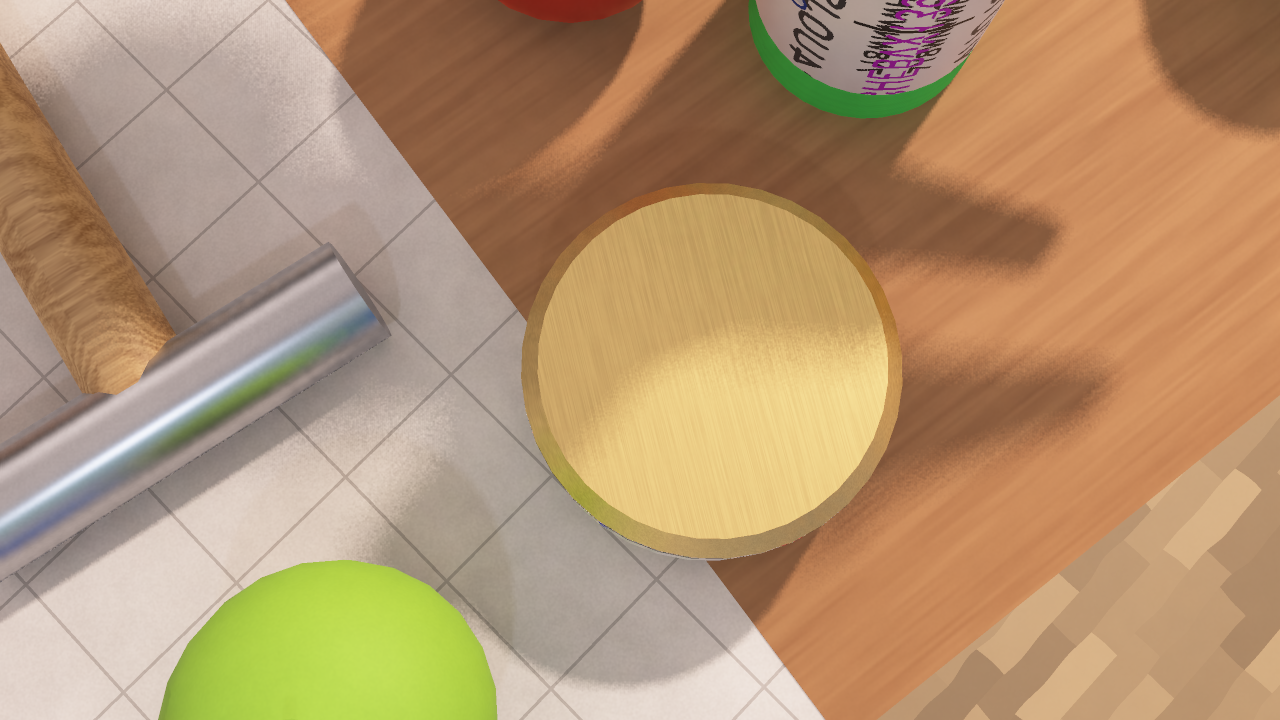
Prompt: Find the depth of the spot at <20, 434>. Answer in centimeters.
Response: 26.6 cm

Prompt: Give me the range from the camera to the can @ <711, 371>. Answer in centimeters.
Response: 25.5 cm

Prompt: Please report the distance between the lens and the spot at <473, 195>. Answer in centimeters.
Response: 29.9 cm

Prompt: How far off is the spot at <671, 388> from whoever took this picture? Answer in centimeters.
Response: 25.4 cm

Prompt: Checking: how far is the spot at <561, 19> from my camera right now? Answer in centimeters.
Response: 28.5 cm

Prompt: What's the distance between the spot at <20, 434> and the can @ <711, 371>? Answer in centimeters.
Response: 15.9 cm

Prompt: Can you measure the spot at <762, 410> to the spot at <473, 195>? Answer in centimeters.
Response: 9.8 cm

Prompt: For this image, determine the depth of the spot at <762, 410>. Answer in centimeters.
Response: 25.3 cm

